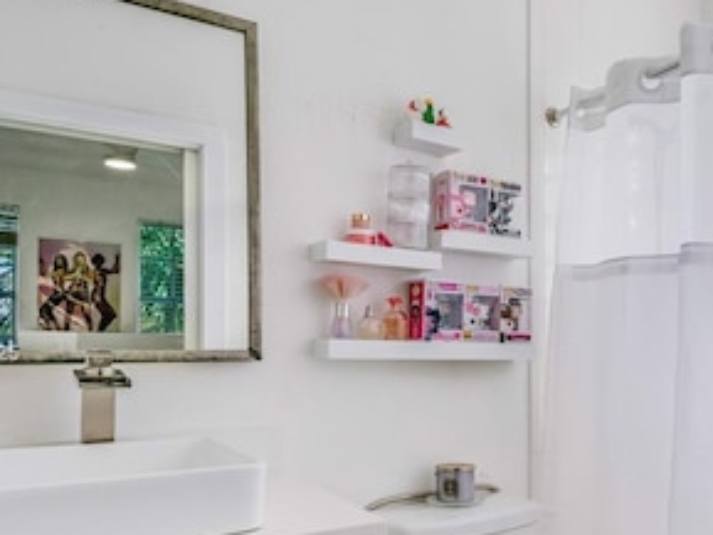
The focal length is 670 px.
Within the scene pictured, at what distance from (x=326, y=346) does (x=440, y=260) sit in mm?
389

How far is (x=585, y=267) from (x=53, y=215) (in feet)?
4.19

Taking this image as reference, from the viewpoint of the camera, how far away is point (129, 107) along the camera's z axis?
63.7 inches

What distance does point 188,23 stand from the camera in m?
1.68

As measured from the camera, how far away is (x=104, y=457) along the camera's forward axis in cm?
140

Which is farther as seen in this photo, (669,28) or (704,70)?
(669,28)

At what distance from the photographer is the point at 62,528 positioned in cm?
98

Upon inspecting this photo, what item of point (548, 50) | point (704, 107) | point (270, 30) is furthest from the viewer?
point (548, 50)

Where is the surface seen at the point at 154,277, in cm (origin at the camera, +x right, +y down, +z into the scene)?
(-42, 3, 158)

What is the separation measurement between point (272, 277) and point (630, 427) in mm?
979

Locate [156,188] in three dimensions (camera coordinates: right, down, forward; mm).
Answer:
(-413, -159, 1616)

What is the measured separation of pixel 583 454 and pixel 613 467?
116 millimetres

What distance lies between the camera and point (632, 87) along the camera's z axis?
1732mm

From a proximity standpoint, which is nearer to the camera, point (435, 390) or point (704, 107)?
point (704, 107)

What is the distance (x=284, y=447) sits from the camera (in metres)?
1.63

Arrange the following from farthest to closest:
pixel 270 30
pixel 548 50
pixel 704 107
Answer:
pixel 548 50 → pixel 270 30 → pixel 704 107

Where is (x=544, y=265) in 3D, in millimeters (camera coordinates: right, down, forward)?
(593, -7, 2024)

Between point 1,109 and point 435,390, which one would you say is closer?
point 1,109

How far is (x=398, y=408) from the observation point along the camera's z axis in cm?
177

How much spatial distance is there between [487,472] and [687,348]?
28.4 inches

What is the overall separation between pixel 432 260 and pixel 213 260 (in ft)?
1.76

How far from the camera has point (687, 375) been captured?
4.58ft

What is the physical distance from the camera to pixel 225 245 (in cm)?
163
